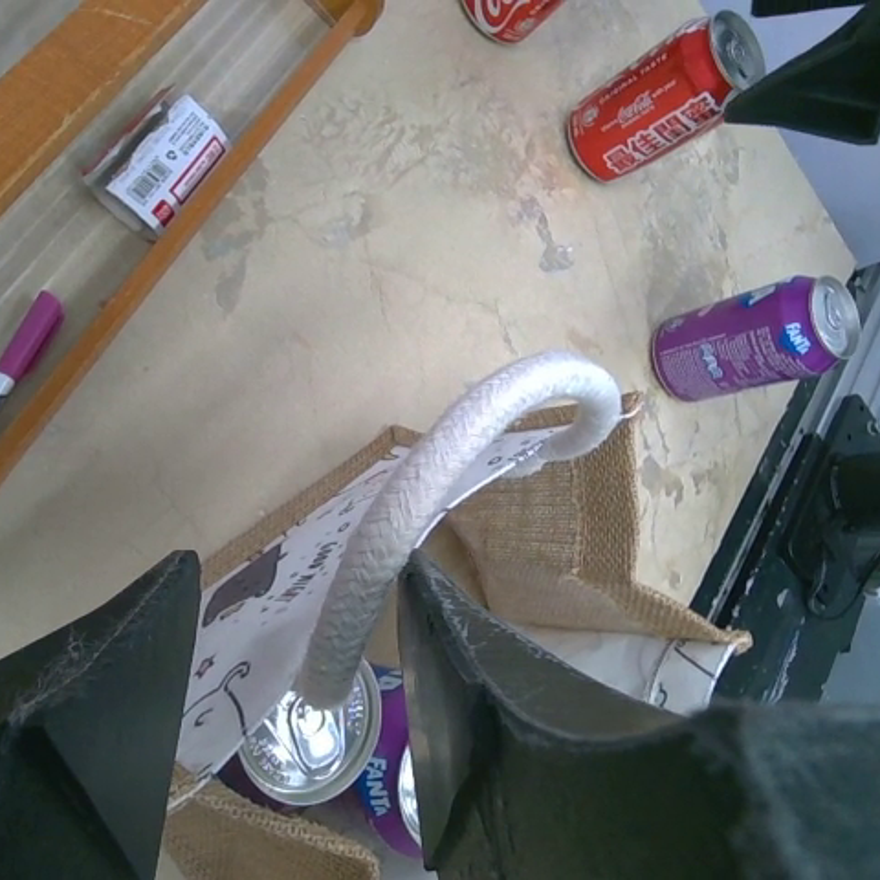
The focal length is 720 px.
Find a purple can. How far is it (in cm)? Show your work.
Location: (794, 329)
Opposite edges: (742, 295), (769, 383)
Size in the image = √((769 − 742)² + (383 − 295)²) = 92 px
Real size ≈ 6.0 cm
Distance = focal length × real size / size in the image = 720 × 6.0 / 92 = 47.0 cm
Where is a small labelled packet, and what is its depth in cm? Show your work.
Location: (158, 160)
Opposite edges: (125, 130), (191, 191)
Size in the image = √((191 − 125)² + (191 − 130)²) = 90 px
Real size ≈ 4.0 cm
Distance = focal length × real size / size in the image = 720 × 4.0 / 90 = 32.0 cm
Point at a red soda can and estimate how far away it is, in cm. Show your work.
Location: (671, 92)
Opposite edges: (638, 61), (694, 136)
Size in the image = √((694 − 638)² + (136 − 61)²) = 94 px
Real size ≈ 6.1 cm
Distance = focal length × real size / size in the image = 720 × 6.1 / 94 = 46.7 cm
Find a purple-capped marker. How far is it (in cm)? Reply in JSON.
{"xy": [44, 316], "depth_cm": 31.0}
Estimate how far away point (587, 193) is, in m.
0.522
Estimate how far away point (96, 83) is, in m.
0.184
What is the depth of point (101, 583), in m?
0.319
